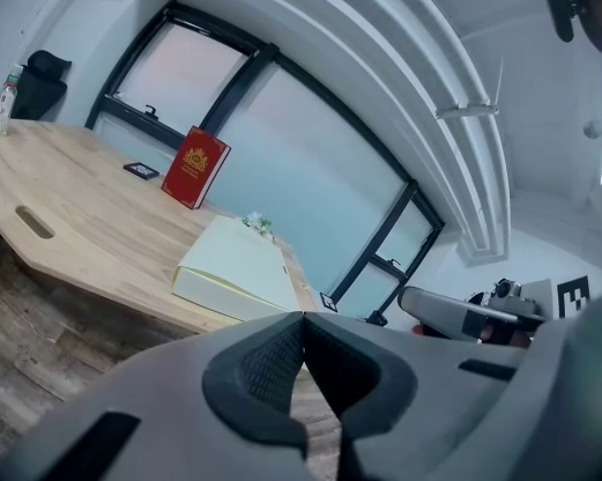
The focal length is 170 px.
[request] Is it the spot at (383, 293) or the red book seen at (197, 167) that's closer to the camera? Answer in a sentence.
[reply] Of the red book seen at (197, 167) and the spot at (383, 293), the one nearer the lens is the red book seen at (197, 167).
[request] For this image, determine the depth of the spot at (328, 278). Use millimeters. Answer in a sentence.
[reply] Relative to the camera, the spot at (328, 278) sits at a depth of 1749 millimeters.
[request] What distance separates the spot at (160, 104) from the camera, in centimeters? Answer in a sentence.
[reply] The z-distance from the camera to the spot at (160, 104) is 77.5 centimeters.
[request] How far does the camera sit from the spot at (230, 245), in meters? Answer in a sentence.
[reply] Seen from the camera, the spot at (230, 245) lies at a depth of 0.385 meters.
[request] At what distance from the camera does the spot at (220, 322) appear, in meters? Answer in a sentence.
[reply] The z-distance from the camera to the spot at (220, 322) is 0.273 meters.
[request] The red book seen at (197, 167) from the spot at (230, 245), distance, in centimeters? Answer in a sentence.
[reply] The real-world distance between the red book seen at (197, 167) and the spot at (230, 245) is approximately 37.8 centimeters.
